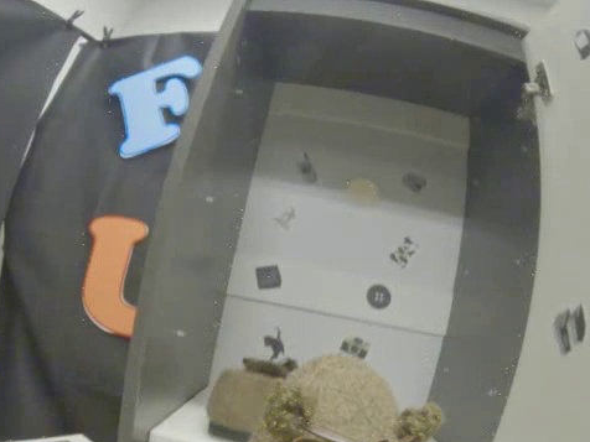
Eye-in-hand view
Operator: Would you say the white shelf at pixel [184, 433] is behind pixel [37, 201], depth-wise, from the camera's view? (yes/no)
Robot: no
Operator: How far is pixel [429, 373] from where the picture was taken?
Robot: It's about 56.9 centimeters away.
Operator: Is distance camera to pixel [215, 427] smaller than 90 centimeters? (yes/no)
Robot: yes
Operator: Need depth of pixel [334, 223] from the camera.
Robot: 64.4 centimeters, roughly.
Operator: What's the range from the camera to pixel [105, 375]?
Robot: Pixel [105, 375] sits about 77.1 centimeters away.
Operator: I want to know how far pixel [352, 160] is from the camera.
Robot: Looks like 66.9 centimeters.
